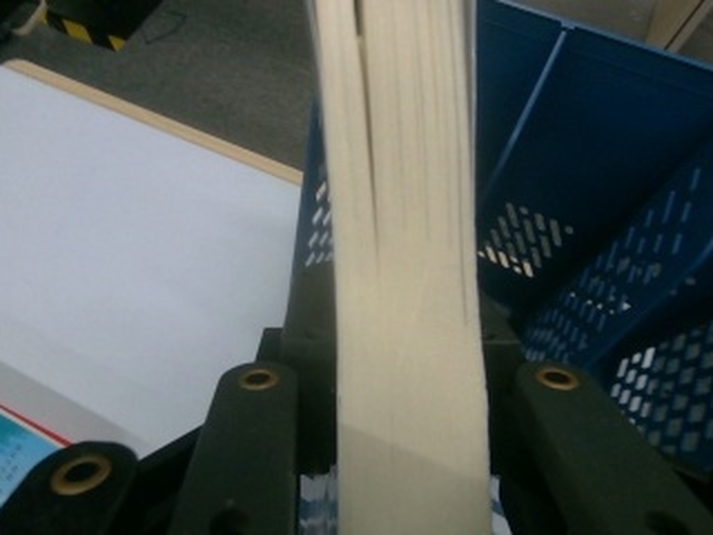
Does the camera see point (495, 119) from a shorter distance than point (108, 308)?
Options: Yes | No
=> Yes
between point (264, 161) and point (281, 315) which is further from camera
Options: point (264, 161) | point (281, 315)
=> point (264, 161)
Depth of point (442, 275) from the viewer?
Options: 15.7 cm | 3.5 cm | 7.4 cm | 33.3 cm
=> 7.4 cm
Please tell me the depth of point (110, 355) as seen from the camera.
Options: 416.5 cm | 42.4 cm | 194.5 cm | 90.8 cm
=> 42.4 cm
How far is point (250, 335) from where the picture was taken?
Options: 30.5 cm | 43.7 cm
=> 43.7 cm
